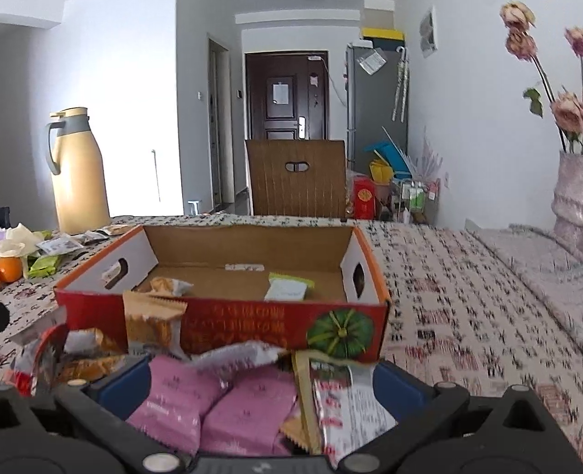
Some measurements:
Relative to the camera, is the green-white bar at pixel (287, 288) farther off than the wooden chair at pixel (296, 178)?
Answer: No
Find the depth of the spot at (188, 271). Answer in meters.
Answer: 0.496 meters
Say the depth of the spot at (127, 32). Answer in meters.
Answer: 2.462 meters
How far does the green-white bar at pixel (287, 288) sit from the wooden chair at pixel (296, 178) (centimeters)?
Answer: 97.6 centimeters
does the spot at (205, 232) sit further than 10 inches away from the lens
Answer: Yes
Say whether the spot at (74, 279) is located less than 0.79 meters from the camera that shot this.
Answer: Yes
